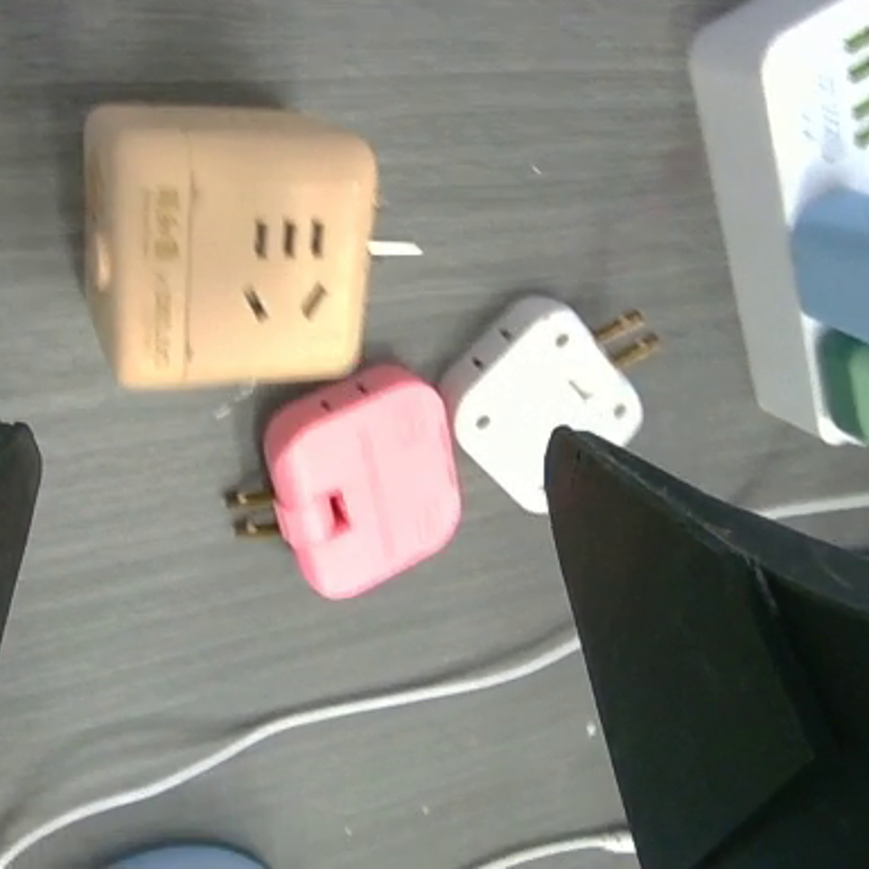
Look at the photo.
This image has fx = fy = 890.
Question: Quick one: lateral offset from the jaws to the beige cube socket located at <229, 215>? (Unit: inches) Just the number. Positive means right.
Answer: -0.5

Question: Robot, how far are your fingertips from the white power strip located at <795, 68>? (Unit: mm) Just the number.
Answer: 202

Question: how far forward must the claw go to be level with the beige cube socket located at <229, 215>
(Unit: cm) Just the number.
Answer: 5.5

